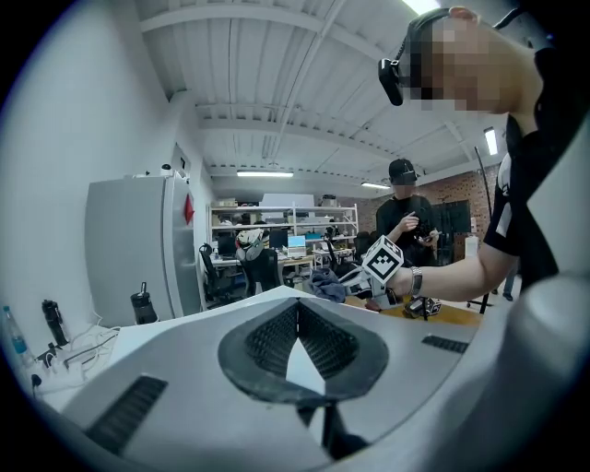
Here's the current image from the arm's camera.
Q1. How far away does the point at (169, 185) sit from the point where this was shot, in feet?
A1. 1.6

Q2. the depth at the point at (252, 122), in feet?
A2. 5.6

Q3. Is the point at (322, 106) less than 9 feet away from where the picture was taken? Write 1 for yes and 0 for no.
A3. 1

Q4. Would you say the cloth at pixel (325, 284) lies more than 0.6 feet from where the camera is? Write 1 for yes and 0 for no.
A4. 1

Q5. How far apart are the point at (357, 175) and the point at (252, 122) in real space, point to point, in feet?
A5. 11.1

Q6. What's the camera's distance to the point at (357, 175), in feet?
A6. 12.9

